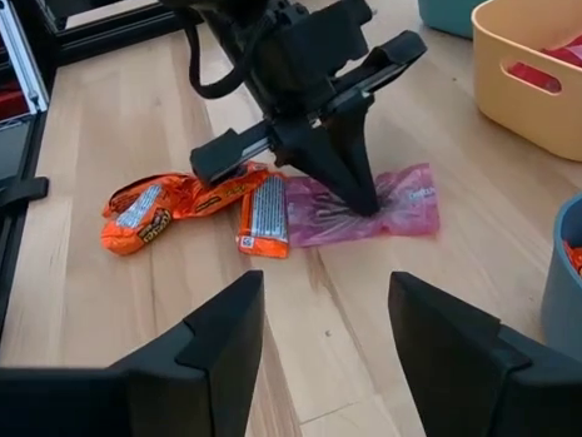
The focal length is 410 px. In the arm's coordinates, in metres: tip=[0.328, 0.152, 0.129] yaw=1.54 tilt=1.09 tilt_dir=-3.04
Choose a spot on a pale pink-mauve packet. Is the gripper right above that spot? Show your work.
Pale pink-mauve packet: at (323, 224)
Where the gripper would land: (373, 419)
Gap right in the image ≈ -0.019 m
Gap up in the image ≈ 0.133 m
Image right, in the arm's axes = (cos(yaw), sin(yaw)) = (cos(1.54), sin(1.54)) = (0.031, 1.000)
Image up, in the arm's axes = (-sin(yaw), cos(yaw)) = (-1.000, 0.031)
Move = gap right × image right + gap up × image up = -0.019 × (0.031, 1.000) + 0.133 × (-1.000, 0.031) = (-0.134, -0.015) m
New position = tip + move = (0.328, 0.152) + (-0.134, -0.015) = (0.194, 0.137) m
Distance to move = √((-0.134)² + (-0.015)²) = 0.135 m
Lined up (within 0.02 m)? 0.135 ≥ 0.02, so no
